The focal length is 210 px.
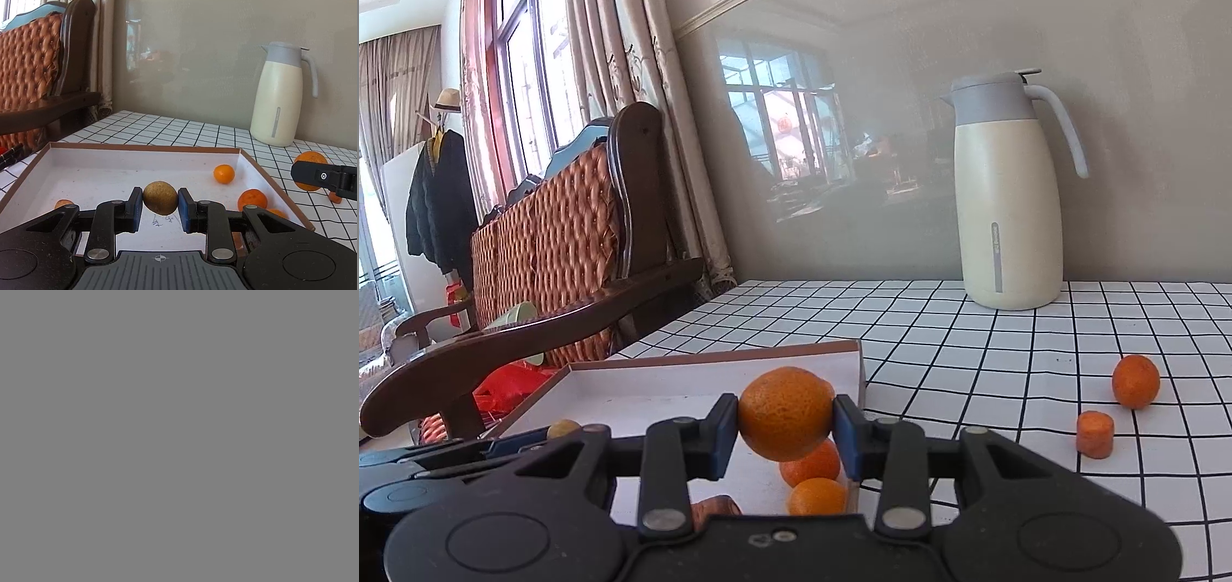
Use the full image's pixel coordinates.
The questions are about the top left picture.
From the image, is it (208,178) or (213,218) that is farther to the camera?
(208,178)

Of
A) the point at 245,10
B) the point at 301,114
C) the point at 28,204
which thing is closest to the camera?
the point at 28,204

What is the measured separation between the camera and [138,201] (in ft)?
0.389

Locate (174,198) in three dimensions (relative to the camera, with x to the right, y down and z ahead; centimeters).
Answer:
(-0.2, 3.5, 13.7)

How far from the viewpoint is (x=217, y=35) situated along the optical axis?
0.589 metres

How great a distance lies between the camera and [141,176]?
32.9 centimetres

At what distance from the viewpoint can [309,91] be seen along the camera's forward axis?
1.867ft

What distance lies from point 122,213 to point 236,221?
0.055 m

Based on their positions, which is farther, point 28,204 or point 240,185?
point 240,185

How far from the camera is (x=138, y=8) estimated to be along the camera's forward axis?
0.607m

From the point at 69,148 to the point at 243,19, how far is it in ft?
1.951

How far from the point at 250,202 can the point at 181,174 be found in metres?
0.131

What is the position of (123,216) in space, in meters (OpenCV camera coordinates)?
(-0.026, 0.035, 0.097)

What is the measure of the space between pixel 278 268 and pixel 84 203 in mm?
256

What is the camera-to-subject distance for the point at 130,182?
1.026 ft

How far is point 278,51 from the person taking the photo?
1.491ft

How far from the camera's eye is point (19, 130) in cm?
36.0

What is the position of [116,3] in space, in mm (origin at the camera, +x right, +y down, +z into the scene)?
(-209, -509, 613)

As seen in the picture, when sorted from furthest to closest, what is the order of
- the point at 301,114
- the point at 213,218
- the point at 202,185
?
the point at 301,114
the point at 202,185
the point at 213,218

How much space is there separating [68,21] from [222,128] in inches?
22.60

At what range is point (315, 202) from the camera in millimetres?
297

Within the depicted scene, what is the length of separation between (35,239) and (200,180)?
0.292m

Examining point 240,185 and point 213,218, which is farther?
point 240,185
